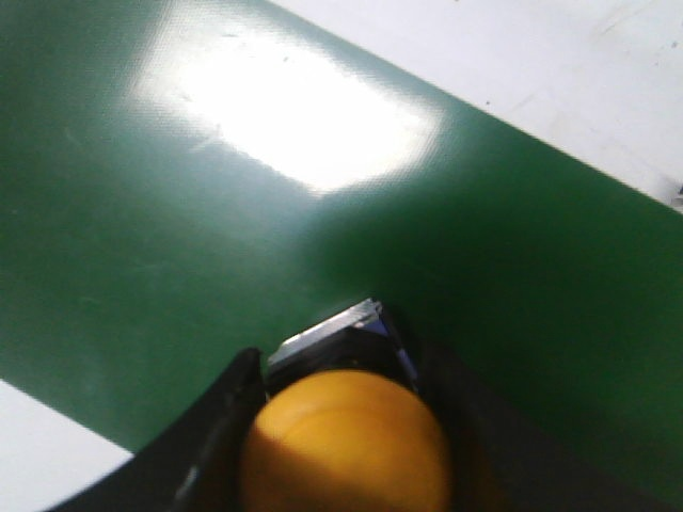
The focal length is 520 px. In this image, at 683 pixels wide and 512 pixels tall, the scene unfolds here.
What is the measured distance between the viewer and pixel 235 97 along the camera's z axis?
0.528ft

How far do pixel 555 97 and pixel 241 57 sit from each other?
0.447 feet

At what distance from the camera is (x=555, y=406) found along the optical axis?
15.9 centimetres

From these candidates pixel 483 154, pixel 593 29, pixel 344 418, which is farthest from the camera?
pixel 593 29

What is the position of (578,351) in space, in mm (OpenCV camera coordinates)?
(72, 32, 157)

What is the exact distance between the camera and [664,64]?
0.727 feet

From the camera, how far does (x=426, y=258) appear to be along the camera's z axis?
159mm

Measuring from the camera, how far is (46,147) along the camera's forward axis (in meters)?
0.17

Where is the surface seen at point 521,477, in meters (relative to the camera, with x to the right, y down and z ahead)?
(0.023, 0.030, 0.067)

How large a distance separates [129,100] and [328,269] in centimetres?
8.1

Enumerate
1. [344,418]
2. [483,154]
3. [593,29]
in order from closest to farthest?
[344,418] → [483,154] → [593,29]

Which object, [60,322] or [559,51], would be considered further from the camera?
[559,51]

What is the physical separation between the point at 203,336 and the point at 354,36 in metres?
0.14

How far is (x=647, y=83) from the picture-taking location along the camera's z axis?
0.22m

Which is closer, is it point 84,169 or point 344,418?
point 344,418

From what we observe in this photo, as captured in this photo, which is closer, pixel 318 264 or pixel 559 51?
pixel 318 264

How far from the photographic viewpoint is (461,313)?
159 millimetres

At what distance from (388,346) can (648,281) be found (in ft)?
0.27

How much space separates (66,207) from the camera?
0.17 m

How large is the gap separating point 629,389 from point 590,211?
5.4 centimetres

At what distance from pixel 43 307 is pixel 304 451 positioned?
0.394 ft

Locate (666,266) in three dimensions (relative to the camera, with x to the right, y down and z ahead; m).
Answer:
(0.095, 0.007, 0.154)

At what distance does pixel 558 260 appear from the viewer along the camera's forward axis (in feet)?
0.51
